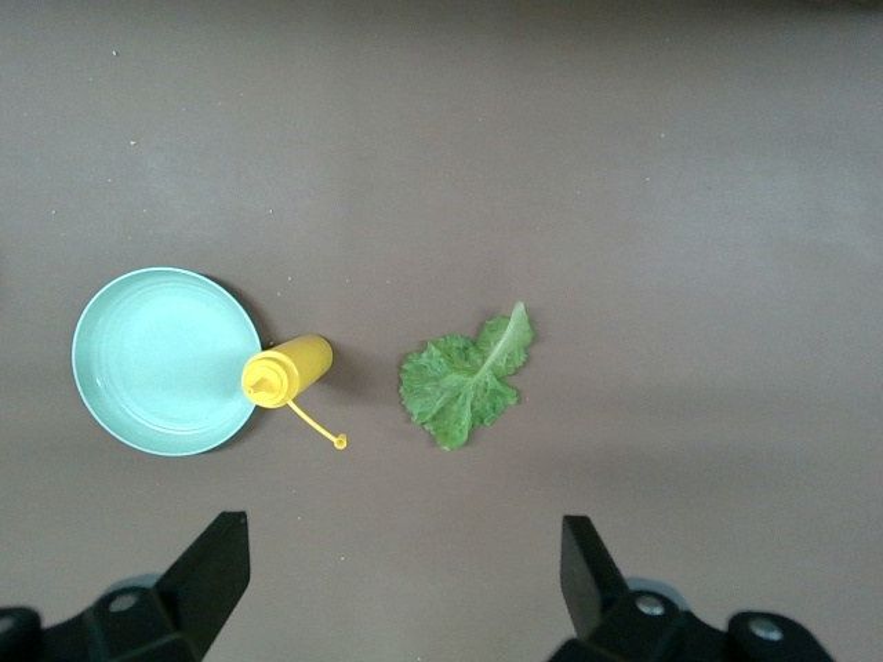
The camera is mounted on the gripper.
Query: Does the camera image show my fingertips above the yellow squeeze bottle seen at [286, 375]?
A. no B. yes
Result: A.
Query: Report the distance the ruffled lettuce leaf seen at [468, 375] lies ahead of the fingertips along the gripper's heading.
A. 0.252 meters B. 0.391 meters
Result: B.
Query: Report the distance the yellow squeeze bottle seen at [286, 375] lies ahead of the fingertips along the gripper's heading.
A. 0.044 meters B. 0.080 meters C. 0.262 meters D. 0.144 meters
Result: C.
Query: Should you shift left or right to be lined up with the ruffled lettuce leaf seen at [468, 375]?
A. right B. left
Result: A.
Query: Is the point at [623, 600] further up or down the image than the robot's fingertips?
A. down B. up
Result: A.
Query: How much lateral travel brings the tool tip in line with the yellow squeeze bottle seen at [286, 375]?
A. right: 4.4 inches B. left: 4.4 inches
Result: B.
